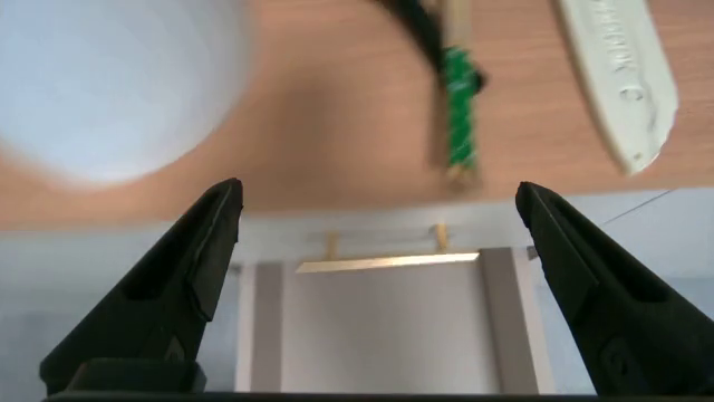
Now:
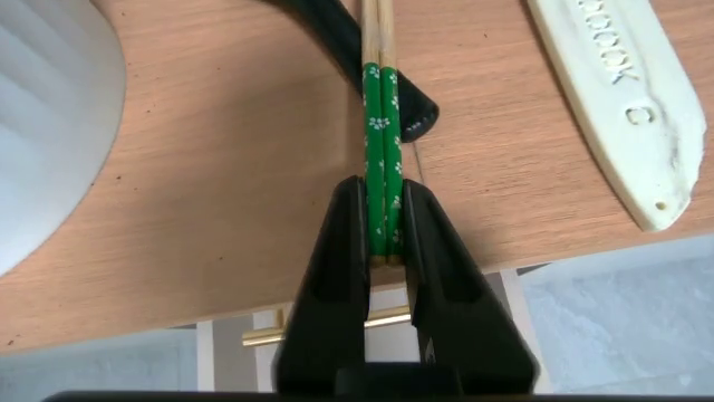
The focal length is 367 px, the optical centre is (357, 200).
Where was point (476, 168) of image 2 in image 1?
[510, 124]
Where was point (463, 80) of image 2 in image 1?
[505, 63]
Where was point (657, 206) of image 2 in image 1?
[635, 156]
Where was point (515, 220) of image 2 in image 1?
[535, 160]
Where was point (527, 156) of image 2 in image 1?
[547, 119]
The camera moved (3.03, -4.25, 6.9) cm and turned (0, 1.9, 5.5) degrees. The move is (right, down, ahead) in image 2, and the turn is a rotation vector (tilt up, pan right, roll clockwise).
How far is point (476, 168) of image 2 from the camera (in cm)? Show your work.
Same point in image 1: (510, 124)
Lens distortion: small
Corrected for the turn = (510, 124) rotated by (0, -1.9, -5.5) degrees = (488, 111)
Disparity in y = 111 - 168 = -57 px
Pixels from centre = 111 - 200 = -89 px
Depth = (focal length · move down - pixels from centre · move ahead) / disparity = (367 · (-4.25) - (-89) · 6.9) / (-57) = (-1559.75 - (-614.1)) / (-57) = -945.65 / (-57) = 16.6 cm
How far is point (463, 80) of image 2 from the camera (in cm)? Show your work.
Same point in image 1: (505, 63)
Lens distortion: small
Corrected for the turn = (505, 63) rotated by (0, -1.9, -5.5) degrees = (477, 52)
Disparity in y = 52 - 80 = -28 px
Pixels from centre = 52 - 200 = -148 px
Depth = (focal length · move down - pixels from centre · move ahead) / disparity = (367 · (-4.25) - (-148) · 6.9) / (-28) = (-1559.75 - (-1021.2)) / (-28) = -538.55 / (-28) = 19.2 cm
